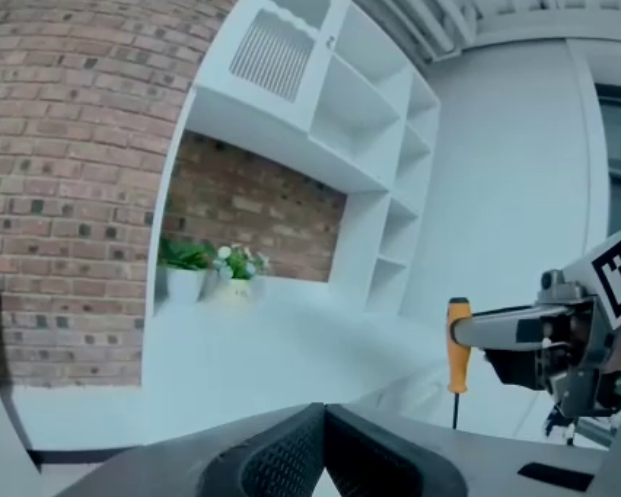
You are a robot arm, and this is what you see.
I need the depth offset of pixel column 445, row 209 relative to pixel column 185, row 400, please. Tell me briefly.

Pixel column 445, row 209 sits 98.8 centimeters further back.

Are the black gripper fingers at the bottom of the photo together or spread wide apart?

The black gripper fingers are together.

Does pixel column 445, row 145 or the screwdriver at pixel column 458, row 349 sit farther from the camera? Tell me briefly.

The farther one is pixel column 445, row 145.

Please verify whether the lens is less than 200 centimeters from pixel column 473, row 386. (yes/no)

yes

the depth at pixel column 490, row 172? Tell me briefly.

102.4 centimeters.

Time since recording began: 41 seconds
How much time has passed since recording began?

41 seconds have passed since recording began.

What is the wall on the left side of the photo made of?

Reddish-brown brick

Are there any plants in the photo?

Yes, there are.

